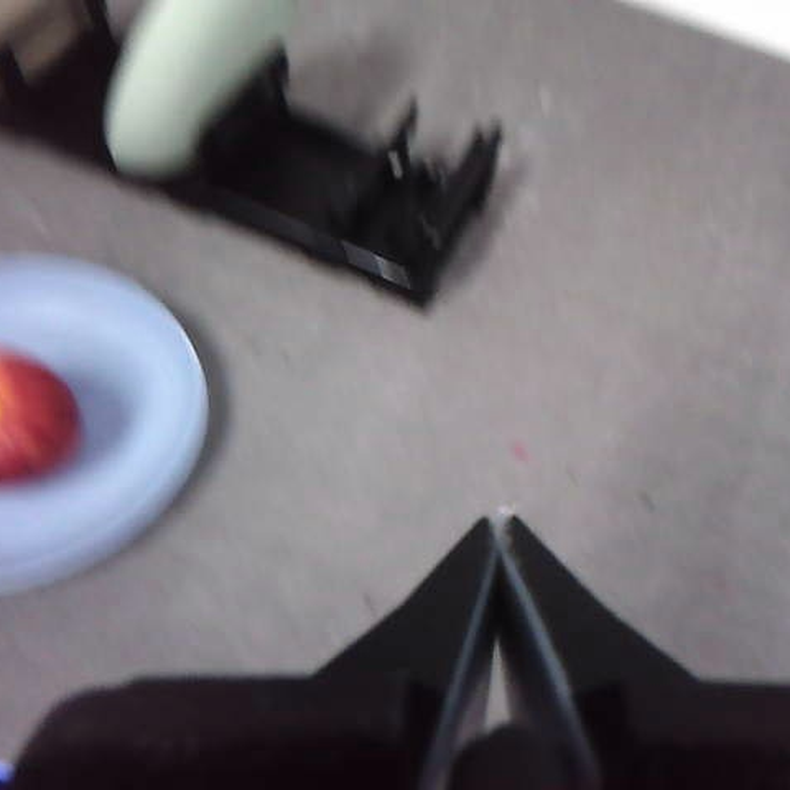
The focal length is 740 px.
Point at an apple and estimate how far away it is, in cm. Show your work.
Pixel: (22, 412)
Edge pixels: (21, 356), (21, 478)
Apparent size = 478 - 356 = 122 px
Actual size ~ 6.1 cm
Distance from the camera = focal length * actual size / apparent size = 740 * 6.1 / 122 = 37.0 cm
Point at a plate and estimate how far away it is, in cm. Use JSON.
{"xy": [69, 313], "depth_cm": 45.4}
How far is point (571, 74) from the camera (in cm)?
67.3
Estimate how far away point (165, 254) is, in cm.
50.0
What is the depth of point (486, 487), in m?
0.471
